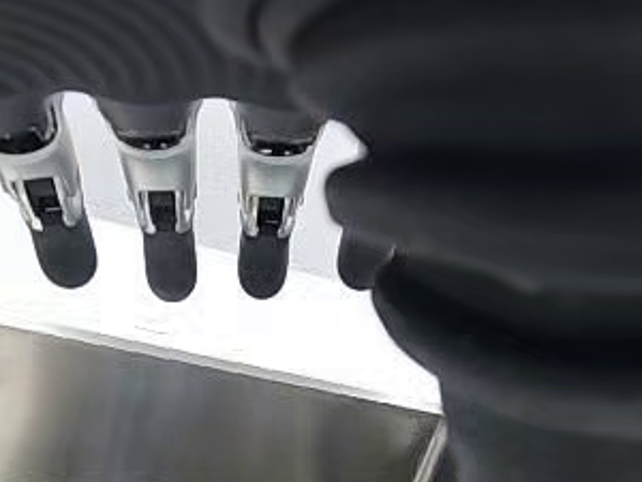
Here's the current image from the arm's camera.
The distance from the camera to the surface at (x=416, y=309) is 3 inches.
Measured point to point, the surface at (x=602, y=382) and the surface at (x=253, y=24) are 2 inches apart.
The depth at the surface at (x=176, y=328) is 18 inches.
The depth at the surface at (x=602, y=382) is 2 inches.
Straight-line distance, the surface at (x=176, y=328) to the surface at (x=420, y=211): 16 inches.
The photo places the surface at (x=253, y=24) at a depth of 3 inches.
